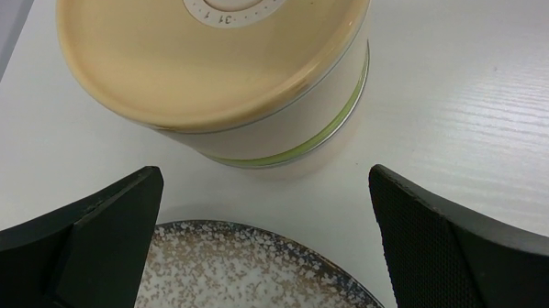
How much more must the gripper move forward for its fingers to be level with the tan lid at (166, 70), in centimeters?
0.9 centimeters
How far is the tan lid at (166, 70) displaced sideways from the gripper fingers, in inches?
Left by 1.2 inches
